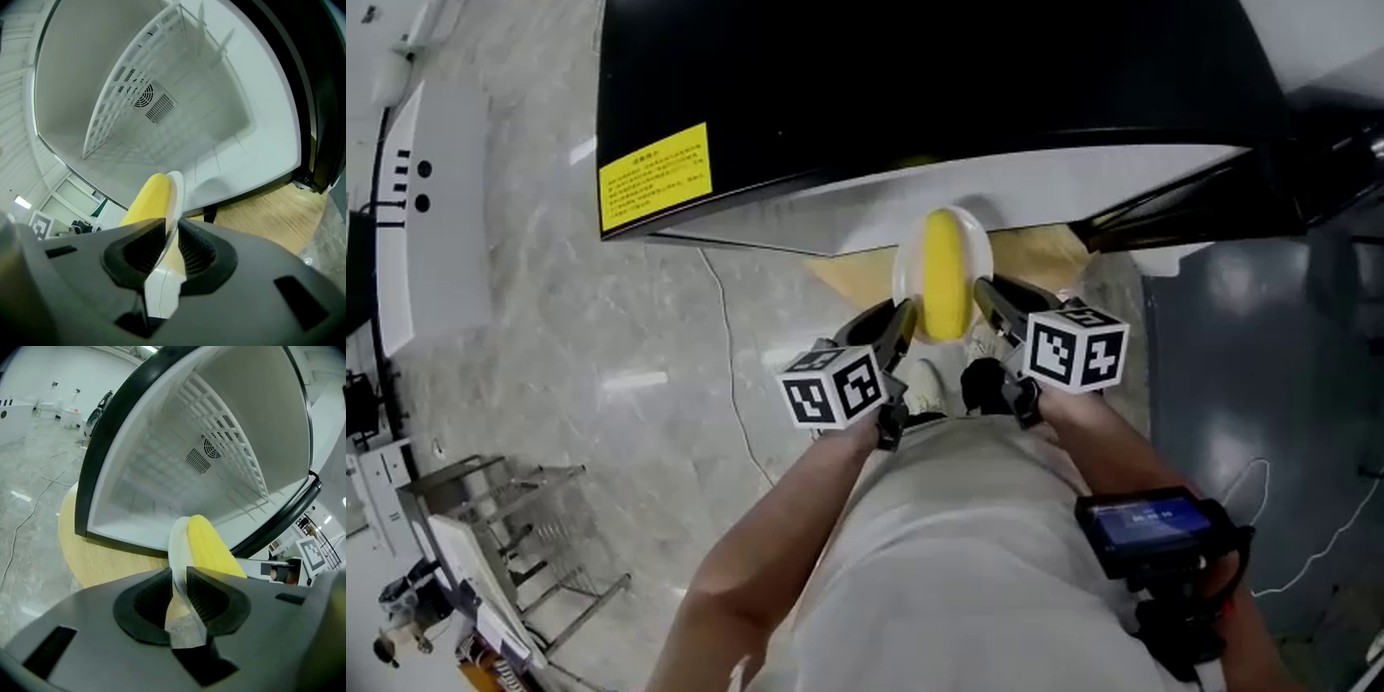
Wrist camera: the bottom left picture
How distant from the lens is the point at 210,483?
1.163ft

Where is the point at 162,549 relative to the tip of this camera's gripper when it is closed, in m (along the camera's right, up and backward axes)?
(-0.036, -0.013, -0.103)

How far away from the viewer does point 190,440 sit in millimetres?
248

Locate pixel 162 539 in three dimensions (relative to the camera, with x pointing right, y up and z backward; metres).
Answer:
(-0.024, -0.045, -0.229)

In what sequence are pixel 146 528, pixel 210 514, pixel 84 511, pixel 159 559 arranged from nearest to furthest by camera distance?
1. pixel 84 511
2. pixel 146 528
3. pixel 159 559
4. pixel 210 514

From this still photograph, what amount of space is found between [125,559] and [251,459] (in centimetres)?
32.0

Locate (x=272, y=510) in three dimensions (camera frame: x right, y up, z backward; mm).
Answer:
(295, 25, -227)

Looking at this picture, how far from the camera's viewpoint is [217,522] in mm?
373

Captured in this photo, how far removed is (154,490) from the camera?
1.102 ft

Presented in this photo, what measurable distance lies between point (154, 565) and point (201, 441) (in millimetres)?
361

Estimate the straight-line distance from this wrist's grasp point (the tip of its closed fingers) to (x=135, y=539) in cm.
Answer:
11.1

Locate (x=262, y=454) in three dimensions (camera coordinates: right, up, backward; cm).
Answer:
(32.7, 24.0, -26.1)

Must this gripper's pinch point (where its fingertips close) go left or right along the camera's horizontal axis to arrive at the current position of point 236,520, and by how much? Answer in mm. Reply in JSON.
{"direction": "right", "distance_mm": 205}

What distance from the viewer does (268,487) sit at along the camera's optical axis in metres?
0.246

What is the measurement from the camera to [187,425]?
21.6 cm

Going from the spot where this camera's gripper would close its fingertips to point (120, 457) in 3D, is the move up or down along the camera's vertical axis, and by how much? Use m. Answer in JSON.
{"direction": "up", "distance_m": 0.120}

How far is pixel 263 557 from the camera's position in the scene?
0.259m

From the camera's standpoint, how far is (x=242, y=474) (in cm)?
26.1

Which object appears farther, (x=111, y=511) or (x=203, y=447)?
(x=203, y=447)

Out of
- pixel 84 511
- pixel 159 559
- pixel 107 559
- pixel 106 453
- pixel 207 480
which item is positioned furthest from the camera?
pixel 207 480

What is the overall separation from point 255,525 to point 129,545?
0.344 m

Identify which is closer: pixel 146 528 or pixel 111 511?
pixel 111 511

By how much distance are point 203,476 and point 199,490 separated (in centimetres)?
5.8

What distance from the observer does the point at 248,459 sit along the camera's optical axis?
157mm

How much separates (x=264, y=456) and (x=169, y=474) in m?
0.360

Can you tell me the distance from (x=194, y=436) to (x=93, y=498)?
0.962ft

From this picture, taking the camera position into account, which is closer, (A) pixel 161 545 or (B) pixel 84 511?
(B) pixel 84 511
